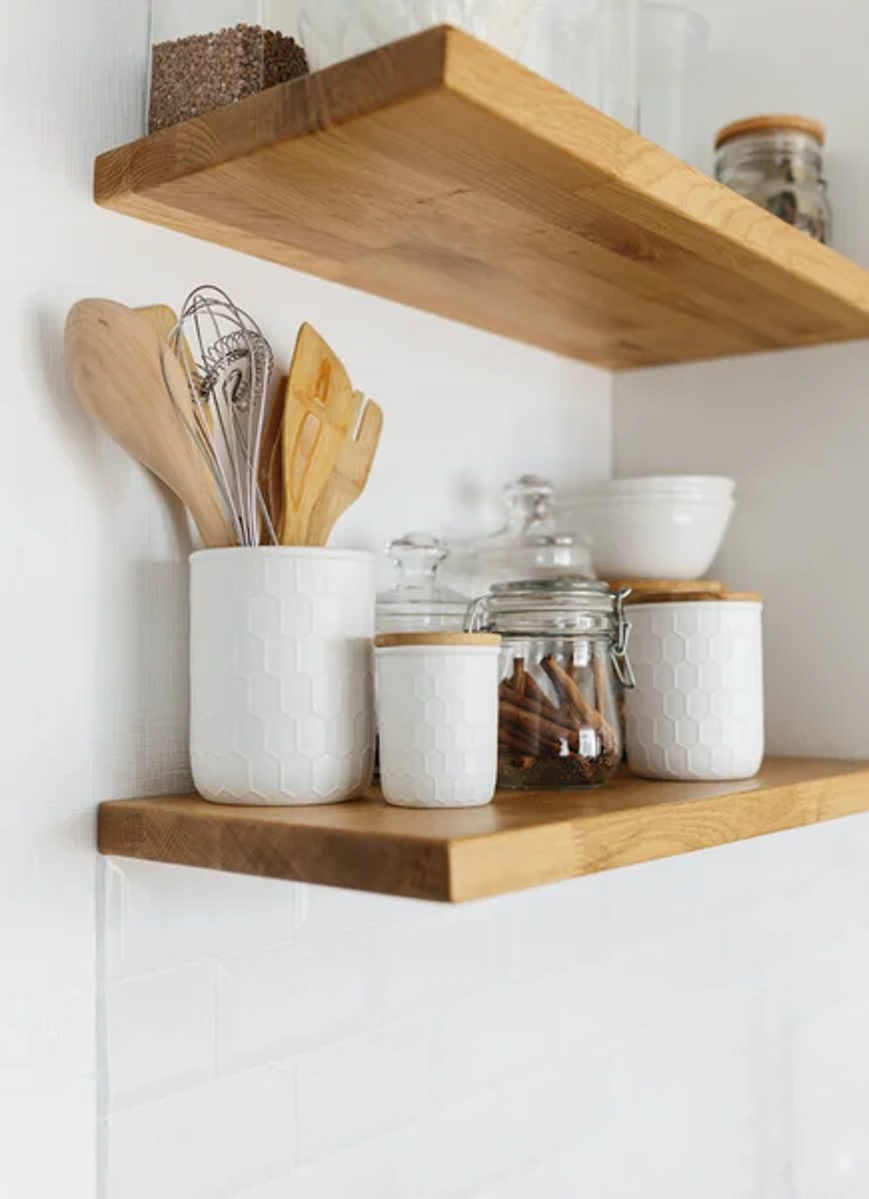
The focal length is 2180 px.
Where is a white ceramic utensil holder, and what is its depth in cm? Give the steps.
Pixel: (282, 674)
Edge pixels: (278, 548), (282, 804)
Apparent span = sqrt((282 - 278)**2 + (804 - 548)**2) = 256 px
Actual span ~ 15.1 cm
Depth = focal length * actual span / apparent span = 2180 * 15.1 / 256 = 128.6 cm
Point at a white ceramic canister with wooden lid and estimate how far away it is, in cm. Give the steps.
Pixel: (696, 688)
Edge pixels: (688, 780), (704, 596)
Apparent span = sqrt((704 - 688)**2 + (780 - 596)**2) = 185 px
Actual span ~ 12.5 cm
Depth = focal length * actual span / apparent span = 2180 * 12.5 / 185 = 147.3 cm
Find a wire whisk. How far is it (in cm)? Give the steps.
Pixel: (224, 400)
Edge pixels: (206, 286), (250, 544)
Apparent span = sqrt((250 - 206)**2 + (544 - 286)**2) = 262 px
Actual span ~ 16.3 cm
Depth = focal length * actual span / apparent span = 2180 * 16.3 / 262 = 135.6 cm
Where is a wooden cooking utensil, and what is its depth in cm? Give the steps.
Pixel: (140, 404)
Edge pixels: (80, 302), (224, 544)
Apparent span = sqrt((224 - 80)**2 + (544 - 302)**2) = 282 px
Actual span ~ 16.4 cm
Depth = focal length * actual span / apparent span = 2180 * 16.4 / 282 = 126.8 cm
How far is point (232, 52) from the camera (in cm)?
129.1
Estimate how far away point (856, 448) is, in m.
1.688
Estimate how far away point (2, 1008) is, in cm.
124.2
